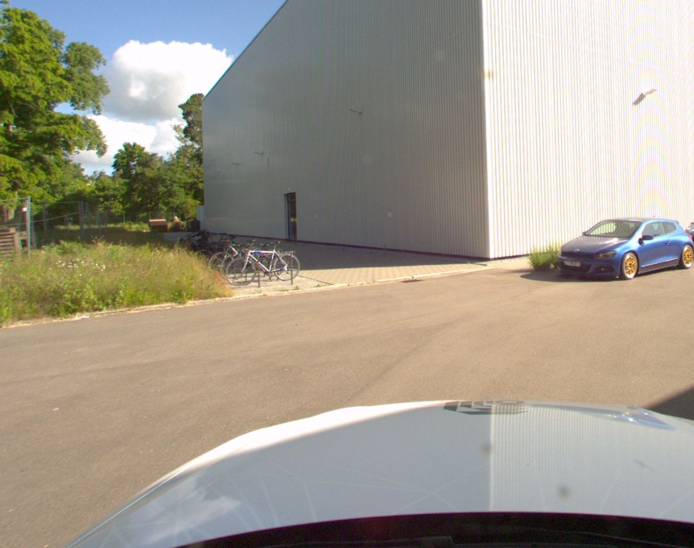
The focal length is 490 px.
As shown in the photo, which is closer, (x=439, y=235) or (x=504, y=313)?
(x=504, y=313)

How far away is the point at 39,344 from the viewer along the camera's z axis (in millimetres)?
7948

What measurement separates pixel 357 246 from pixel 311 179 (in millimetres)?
6623

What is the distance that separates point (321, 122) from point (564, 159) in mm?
14258

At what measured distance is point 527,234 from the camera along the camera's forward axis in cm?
1483

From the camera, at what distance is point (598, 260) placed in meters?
9.79

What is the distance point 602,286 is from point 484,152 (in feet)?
20.6

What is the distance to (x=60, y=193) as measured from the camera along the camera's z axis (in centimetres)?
5923

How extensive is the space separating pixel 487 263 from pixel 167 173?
80.4 meters

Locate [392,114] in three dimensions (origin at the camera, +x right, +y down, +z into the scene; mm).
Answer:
(1777, -6145, 19002)

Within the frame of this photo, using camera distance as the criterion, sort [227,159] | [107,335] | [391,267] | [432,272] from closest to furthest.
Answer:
[107,335] → [432,272] → [391,267] → [227,159]

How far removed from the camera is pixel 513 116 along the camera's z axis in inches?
562

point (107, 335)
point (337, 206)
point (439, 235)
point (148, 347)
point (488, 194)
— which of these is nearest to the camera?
point (148, 347)

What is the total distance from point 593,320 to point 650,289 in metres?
3.43

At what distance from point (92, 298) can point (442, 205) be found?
10.1 m

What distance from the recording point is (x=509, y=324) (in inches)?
255

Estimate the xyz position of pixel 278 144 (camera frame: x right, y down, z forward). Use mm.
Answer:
(-4076, -8180, 32821)

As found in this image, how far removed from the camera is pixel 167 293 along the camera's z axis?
1075cm

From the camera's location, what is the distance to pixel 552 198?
15.1 meters

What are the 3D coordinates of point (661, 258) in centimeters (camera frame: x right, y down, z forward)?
(741, -26, 1039)

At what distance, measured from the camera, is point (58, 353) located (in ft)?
23.6

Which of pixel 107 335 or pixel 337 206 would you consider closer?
pixel 107 335

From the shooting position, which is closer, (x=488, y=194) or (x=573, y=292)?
(x=573, y=292)
